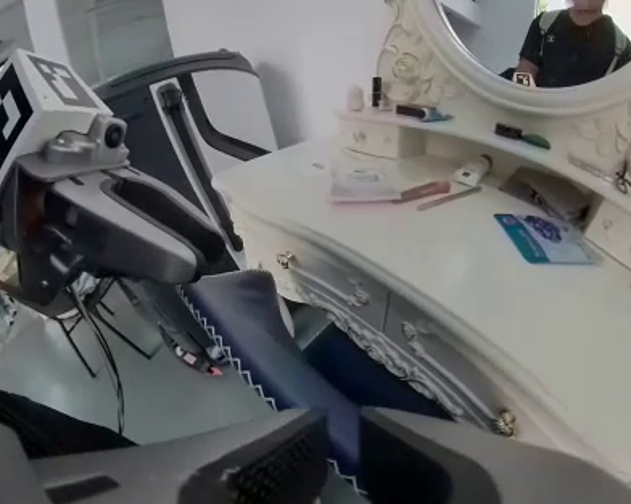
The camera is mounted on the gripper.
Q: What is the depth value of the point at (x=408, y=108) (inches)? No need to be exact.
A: Maybe 18 in.
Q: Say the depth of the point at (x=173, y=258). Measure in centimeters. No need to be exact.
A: 13 cm, roughly.
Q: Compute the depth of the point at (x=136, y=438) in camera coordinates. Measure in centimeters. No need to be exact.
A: Depth: 75 cm.
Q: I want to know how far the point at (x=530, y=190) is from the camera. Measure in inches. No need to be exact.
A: Its depth is about 13 in.
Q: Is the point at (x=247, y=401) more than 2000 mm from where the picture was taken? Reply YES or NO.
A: NO.
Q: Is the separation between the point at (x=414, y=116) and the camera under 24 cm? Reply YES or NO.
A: NO.
